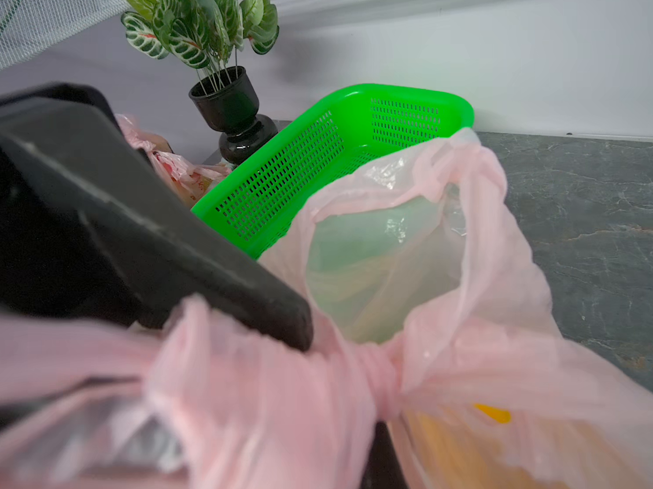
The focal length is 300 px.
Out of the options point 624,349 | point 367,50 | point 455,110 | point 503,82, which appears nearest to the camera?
point 624,349

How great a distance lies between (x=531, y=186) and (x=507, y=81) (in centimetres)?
16.1

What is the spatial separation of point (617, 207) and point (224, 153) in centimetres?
55.2

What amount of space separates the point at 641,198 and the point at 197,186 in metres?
0.618

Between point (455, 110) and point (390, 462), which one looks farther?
point (455, 110)

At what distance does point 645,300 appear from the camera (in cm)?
25.4

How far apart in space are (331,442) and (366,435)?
1.6 centimetres

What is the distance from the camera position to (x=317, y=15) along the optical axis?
1.717ft

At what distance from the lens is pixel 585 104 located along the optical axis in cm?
38.0

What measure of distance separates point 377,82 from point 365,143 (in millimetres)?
112

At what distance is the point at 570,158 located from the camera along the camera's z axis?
0.379 metres

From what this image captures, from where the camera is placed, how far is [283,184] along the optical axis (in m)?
0.487

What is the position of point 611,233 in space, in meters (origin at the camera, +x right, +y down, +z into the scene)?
(0.318, -0.011, 0.300)

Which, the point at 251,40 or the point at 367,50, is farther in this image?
the point at 367,50

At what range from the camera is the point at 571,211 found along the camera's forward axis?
0.332 meters

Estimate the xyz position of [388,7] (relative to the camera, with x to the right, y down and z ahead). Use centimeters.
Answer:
(9.7, -34.3, 45.0)

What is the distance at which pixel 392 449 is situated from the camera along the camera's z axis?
6.7 cm

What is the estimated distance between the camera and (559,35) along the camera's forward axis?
1.152 feet

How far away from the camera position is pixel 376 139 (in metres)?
0.516

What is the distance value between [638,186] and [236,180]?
517 mm

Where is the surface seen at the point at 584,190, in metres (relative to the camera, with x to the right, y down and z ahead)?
(0.325, -0.063, 0.342)

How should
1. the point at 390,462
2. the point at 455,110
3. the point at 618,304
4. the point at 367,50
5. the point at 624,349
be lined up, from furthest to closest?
the point at 367,50, the point at 455,110, the point at 618,304, the point at 624,349, the point at 390,462

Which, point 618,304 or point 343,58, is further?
point 343,58
